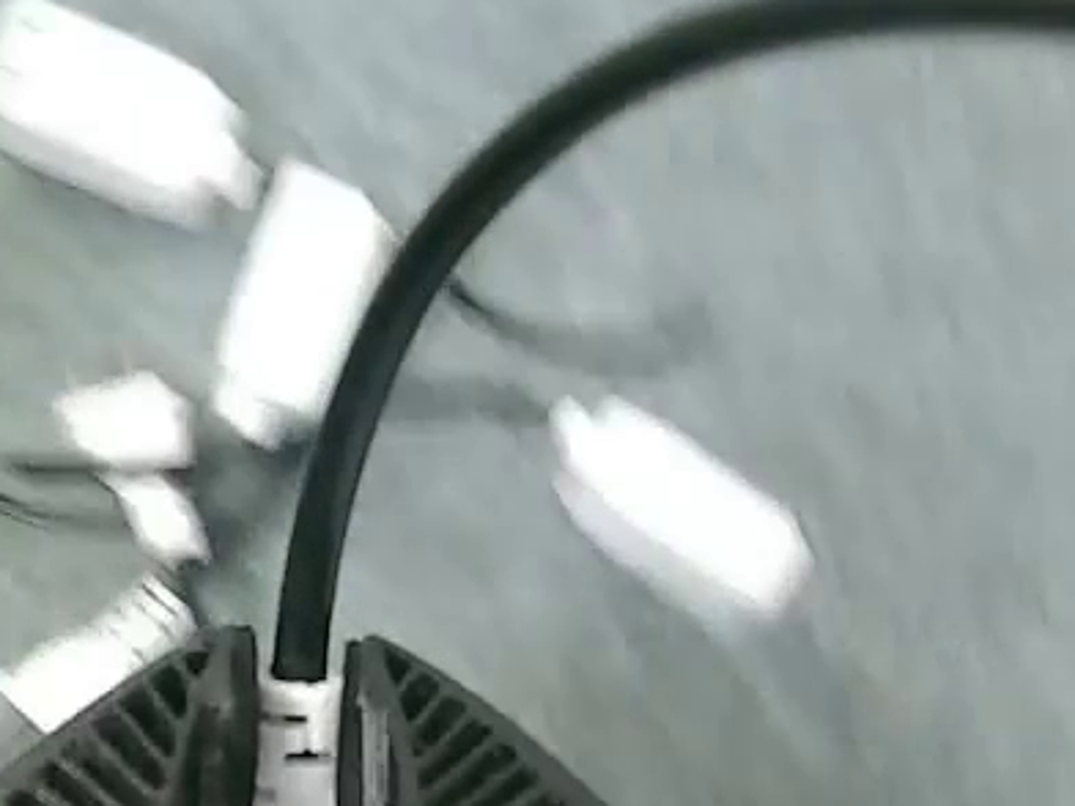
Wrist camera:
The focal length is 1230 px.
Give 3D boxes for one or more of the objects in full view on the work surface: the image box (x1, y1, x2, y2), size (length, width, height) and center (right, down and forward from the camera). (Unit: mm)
- white plastic adapter: [55, 373, 195, 469], [29, 25, 17], [-87, 4, 257] mm
- white plastic adapter: [211, 159, 395, 447], [57, 29, 29], [-55, -18, 270] mm
- white plastic adapter: [551, 398, 812, 628], [63, 33, 27], [27, 25, 286] mm

